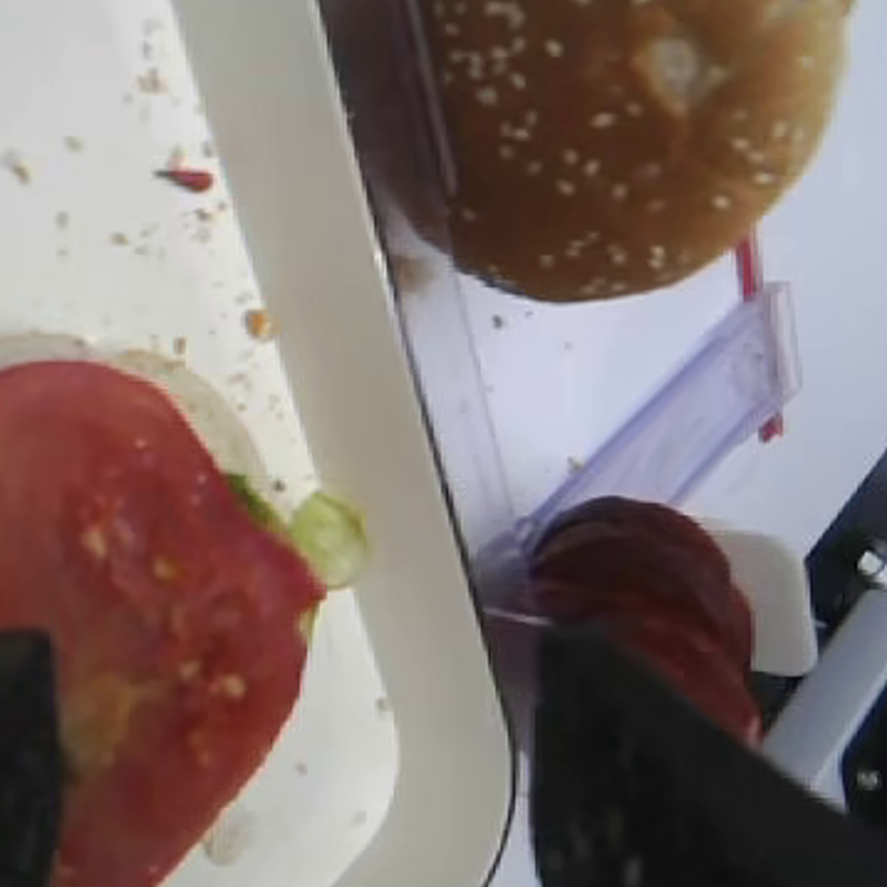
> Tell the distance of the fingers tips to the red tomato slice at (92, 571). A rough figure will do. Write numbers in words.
five centimetres
